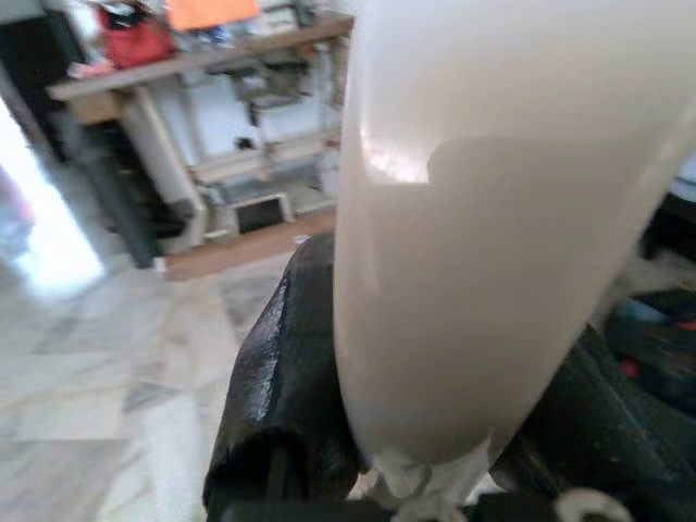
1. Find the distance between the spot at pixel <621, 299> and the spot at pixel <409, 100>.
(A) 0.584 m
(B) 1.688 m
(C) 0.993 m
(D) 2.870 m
C
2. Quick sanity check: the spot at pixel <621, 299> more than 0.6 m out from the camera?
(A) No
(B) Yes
B
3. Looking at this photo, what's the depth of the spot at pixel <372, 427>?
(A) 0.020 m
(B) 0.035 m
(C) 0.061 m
C
